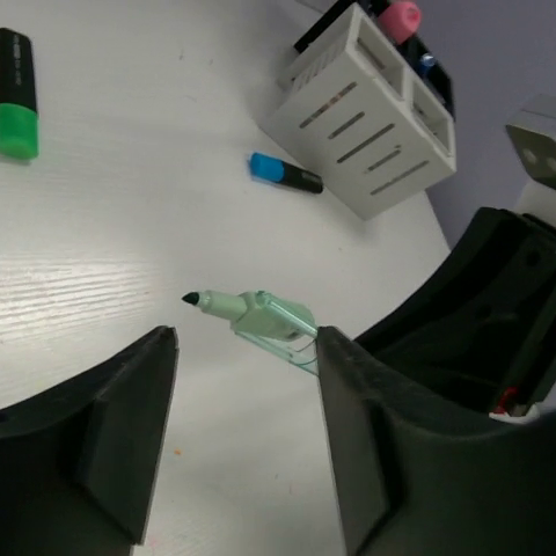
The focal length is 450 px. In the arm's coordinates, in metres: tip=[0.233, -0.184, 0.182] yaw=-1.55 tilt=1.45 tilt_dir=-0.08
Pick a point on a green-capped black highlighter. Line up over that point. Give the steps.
Green-capped black highlighter: at (16, 109)
Where the gripper would land: (63, 428)
Gap right in the image ≈ -0.080 m
Gap up in the image ≈ 0.194 m
Image right, in the arm's axes = (cos(yaw), sin(yaw)) = (cos(-1.55), sin(-1.55)) = (0.021, -1.000)
Image up, in the arm's axes = (-sin(yaw), cos(yaw)) = (1.000, 0.021)
Move = gap right × image right + gap up × image up = -0.080 × (0.021, -1.000) + 0.194 × (1.000, 0.021) = (0.192, 0.084) m
Target = tip + move = (0.233, -0.184) + (0.192, 0.084) = (0.425, -0.100) m
Distance to move = √(0.192² + 0.084²) = 0.210 m
Lined up to begin with (within 0.02 m)? 0.210 ≥ 0.02, so no
